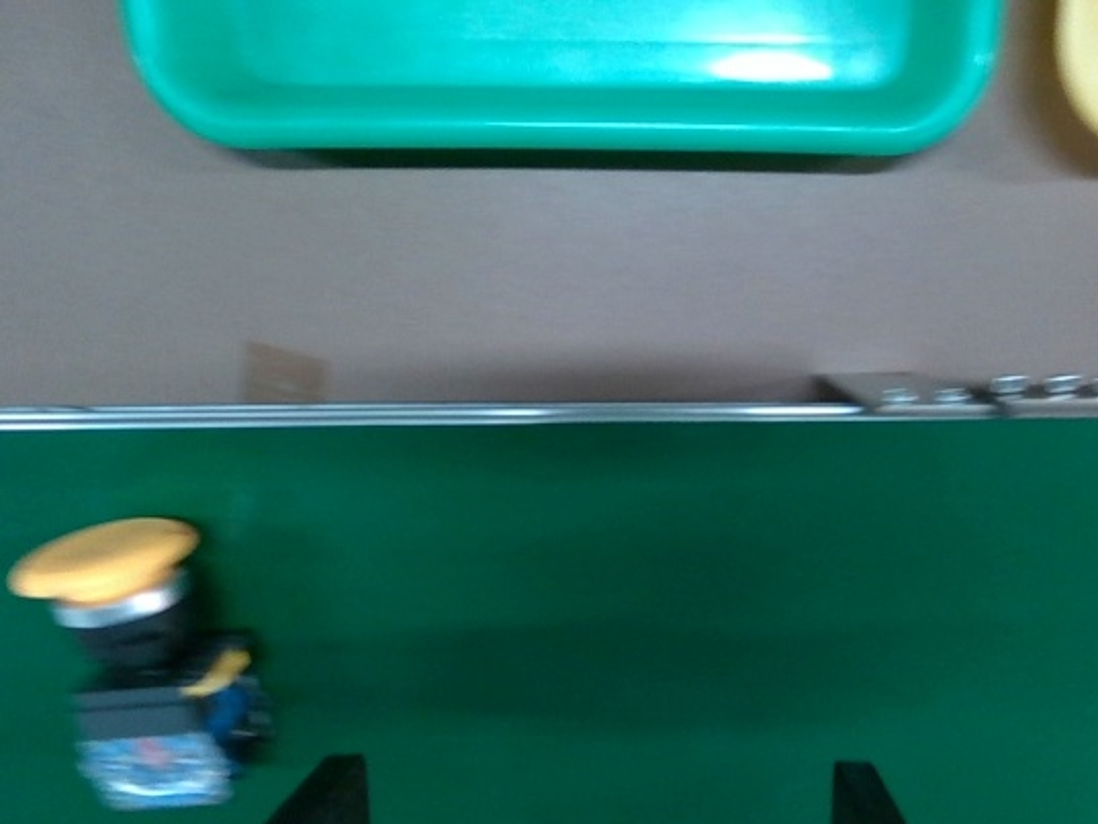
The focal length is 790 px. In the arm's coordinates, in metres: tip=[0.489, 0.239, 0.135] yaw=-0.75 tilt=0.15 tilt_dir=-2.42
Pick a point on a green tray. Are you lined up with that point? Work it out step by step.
Green tray: pixel (798, 76)
Where the gripper would land: (623, 638)
Gap right in the image ≈ 0.057 m
Gap up in the image ≈ 0.163 m
Image right, in the arm's axes = (cos(yaw), sin(yaw)) = (cos(-0.75), sin(-0.75)) = (0.732, -0.682)
Image up, in the arm's axes = (-sin(yaw), cos(yaw)) = (0.682, 0.732)
Move = gap right * image right + gap up * image up = 0.057 * (0.732, -0.682) + 0.163 * (0.682, 0.732) = (0.153, 0.080) m
New position = tip + move = (0.489, 0.239) + (0.153, 0.080) = (0.642, 0.319) m
Length of the move = sqrt(0.153^2 + 0.080^2) = 0.173 m
Lined up (within 0.02 m)? 0.173 >= 0.02, so no
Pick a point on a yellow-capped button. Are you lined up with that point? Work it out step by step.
Yellow-capped button: pixel (103, 563)
Where the gripper would land: (623, 638)
Gap right in the image ≈ -0.132 m
Gap up in the image ≈ 0.033 m
Image right, in the arm's axes = (cos(yaw), sin(yaw)) = (cos(-0.75), sin(-0.75)) = (0.732, -0.682)
Image up, in the arm's axes = (-sin(yaw), cos(yaw)) = (0.682, 0.732)
Move = gap right * image right + gap up * image up = -0.132 * (0.732, -0.682) + 0.033 * (0.682, 0.732) = (-0.074, 0.114) m
New position = tip + move = (0.489, 0.239) + (-0.074, 0.114) = (0.415, 0.353) m
Length of the move = sqrt((-0.074)^2 + 0.114^2) = 0.136 m
Lined up (within 0.02 m)? 0.136 >= 0.02, so no
